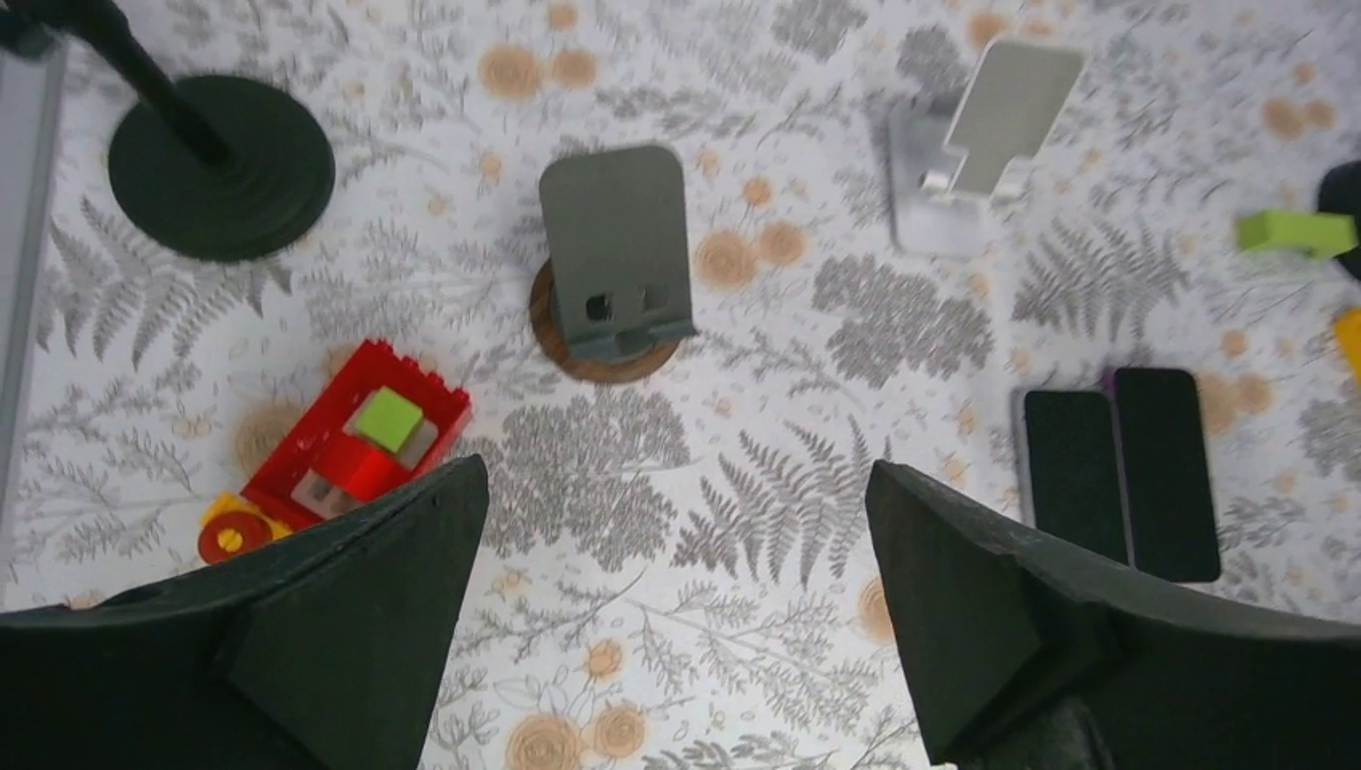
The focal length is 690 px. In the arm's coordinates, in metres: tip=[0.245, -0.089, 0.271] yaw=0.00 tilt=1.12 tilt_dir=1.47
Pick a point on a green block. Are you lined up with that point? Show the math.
Green block: pixel (389, 417)
Where the gripper would land if lowered vertically: (591, 526)
Error right in the picture: about -0.108 m
Error up in the picture: about 0.053 m
Picture right, in the arm's axes = (cos(yaw), sin(yaw)) = (cos(0.00), sin(0.00)) = (1.000, 0.000)
Picture up, in the arm's axes = (-sin(yaw), cos(yaw)) = (0.000, 1.000)
Move = error right * picture right + error up * picture up = -0.108 * (1.000, 0.000) + 0.053 * (0.000, 1.000) = (-0.108, 0.053) m
Target = tip + move = (0.245, -0.089) + (-0.108, 0.053) = (0.137, -0.036) m
Length of the move = sqrt((-0.108)^2 + 0.053^2) = 0.120 m
Lined up (within 0.02 m)? 0.120 >= 0.02, so no
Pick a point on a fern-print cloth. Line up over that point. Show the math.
Fern-print cloth: pixel (673, 645)
Where the gripper would land if lowered vertically: (591, 526)
Error right in the picture: about 0.048 m
Error up in the picture: about -0.065 m
Picture right, in the arm's axes = (cos(yaw), sin(yaw)) = (cos(0.00), sin(0.00)) = (1.000, 0.000)
Picture up, in the arm's axes = (-sin(yaw), cos(yaw)) = (0.000, 1.000)
Move = error right * picture right + error up * picture up = 0.048 * (1.000, 0.000) + (-0.065) * (0.000, 1.000) = (0.048, -0.065) m
Target = tip + move = (0.245, -0.089) + (0.048, -0.065) = (0.293, -0.154) m
Length of the move = sqrt(0.048^2 + (-0.065)^2) = 0.081 m
Already lined up (within 0.02 m)? 0.081 >= 0.02, so no
